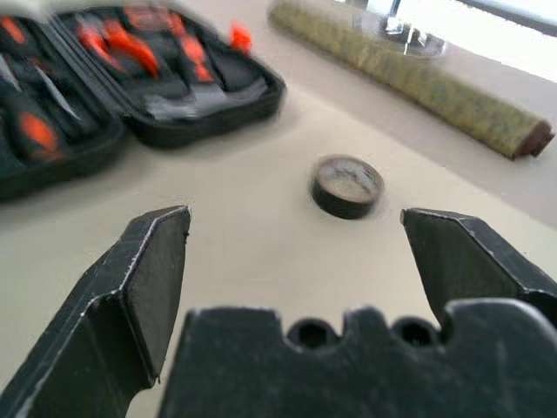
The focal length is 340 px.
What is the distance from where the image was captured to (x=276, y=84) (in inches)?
12.12

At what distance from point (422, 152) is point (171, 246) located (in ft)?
0.975

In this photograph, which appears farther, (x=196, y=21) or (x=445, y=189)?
(x=196, y=21)

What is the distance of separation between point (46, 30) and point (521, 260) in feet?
1.286

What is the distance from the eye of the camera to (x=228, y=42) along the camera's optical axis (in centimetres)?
35.6

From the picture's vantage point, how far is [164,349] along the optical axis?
7.2cm

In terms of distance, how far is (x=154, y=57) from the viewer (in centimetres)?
30.8

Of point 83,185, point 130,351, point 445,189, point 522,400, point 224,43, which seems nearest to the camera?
point 522,400

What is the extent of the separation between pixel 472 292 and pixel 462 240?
0.035 ft

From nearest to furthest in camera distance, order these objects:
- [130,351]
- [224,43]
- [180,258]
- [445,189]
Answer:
[130,351]
[180,258]
[445,189]
[224,43]

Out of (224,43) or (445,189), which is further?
(224,43)

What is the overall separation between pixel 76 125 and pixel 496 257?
26.1cm

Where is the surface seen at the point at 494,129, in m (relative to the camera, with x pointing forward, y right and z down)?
(0.334, 0.213, -0.073)

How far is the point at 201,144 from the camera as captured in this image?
273 millimetres

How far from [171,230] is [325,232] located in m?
0.156

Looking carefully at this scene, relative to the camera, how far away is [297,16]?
0.465 m

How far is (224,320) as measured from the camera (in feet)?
0.167

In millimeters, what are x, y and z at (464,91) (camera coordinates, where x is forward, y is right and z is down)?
(354, 194, -116)

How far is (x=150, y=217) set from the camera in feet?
0.264

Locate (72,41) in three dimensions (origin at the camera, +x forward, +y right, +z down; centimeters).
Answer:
(30.2, -18.0, -14.4)

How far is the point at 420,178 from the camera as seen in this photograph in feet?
0.968

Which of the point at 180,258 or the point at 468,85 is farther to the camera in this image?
the point at 468,85

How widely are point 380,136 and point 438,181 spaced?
7.0 cm
